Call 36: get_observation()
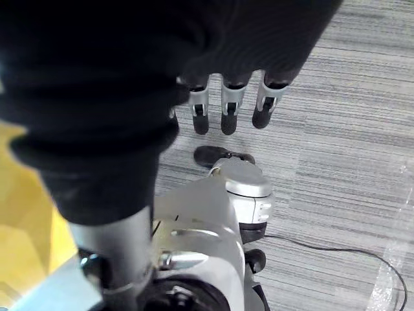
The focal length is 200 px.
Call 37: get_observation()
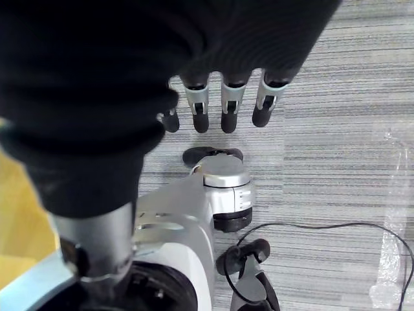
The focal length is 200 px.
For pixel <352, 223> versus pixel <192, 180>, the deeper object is pixel <352, 223>.
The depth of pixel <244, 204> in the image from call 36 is 31.2 centimeters.
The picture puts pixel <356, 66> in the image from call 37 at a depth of 53.7 centimeters.
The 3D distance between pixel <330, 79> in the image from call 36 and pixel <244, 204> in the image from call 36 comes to 47.6 centimeters.
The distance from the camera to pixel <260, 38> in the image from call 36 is 7.2 centimeters.
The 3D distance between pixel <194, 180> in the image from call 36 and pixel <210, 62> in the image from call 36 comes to 58.1 centimeters.
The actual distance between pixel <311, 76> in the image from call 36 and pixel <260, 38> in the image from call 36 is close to 60.0 centimeters.
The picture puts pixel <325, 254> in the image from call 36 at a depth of 60.0 centimeters.
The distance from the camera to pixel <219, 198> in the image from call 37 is 32.7 centimeters.
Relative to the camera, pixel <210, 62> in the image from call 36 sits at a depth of 8.1 centimeters.
